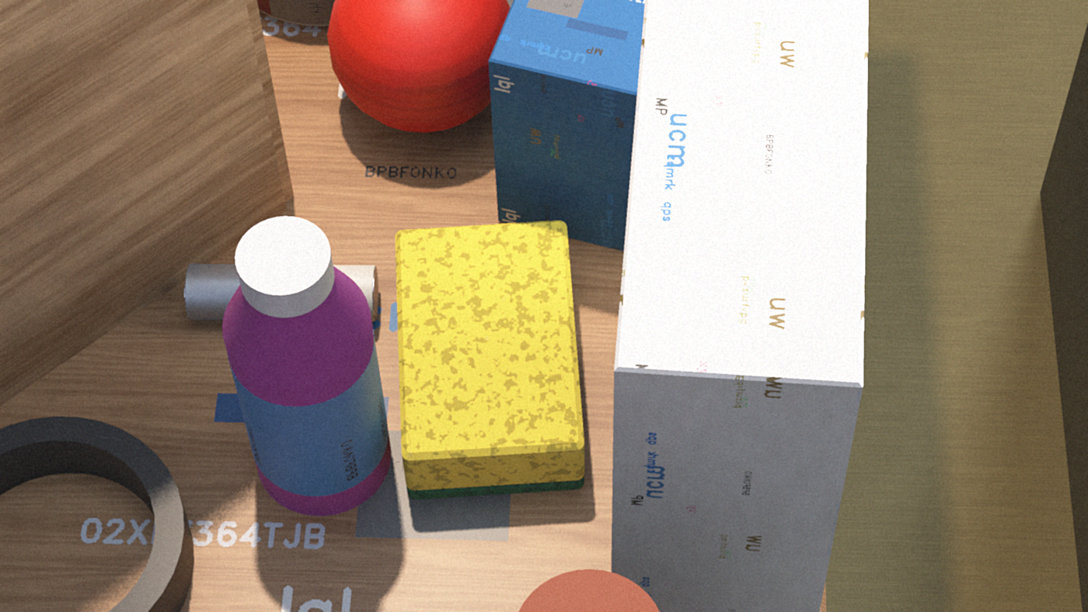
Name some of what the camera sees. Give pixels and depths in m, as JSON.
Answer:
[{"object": "bottle", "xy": [306, 370], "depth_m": 0.729}]

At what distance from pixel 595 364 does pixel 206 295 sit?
0.146 m

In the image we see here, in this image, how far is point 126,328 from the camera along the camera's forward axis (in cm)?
85.2

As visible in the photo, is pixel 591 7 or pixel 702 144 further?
pixel 591 7

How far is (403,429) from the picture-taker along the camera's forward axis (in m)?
0.791

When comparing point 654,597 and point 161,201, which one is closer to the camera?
point 654,597

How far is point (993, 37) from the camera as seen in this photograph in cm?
190.7

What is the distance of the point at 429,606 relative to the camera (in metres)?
0.787

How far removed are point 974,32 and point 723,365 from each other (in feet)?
4.867

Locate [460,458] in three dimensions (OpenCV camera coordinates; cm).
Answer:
(-2.9, 5.3, 78.6)

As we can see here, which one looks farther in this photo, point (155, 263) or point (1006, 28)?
point (1006, 28)

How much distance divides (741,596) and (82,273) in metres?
0.338

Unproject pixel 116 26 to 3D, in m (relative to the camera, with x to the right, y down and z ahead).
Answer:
(-0.139, -0.091, 0.739)

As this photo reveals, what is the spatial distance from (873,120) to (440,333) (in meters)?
1.107

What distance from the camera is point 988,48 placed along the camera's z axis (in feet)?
6.237

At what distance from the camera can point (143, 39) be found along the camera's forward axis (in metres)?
0.753

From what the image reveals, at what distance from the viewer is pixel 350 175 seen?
890mm

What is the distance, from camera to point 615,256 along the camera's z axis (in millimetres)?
866
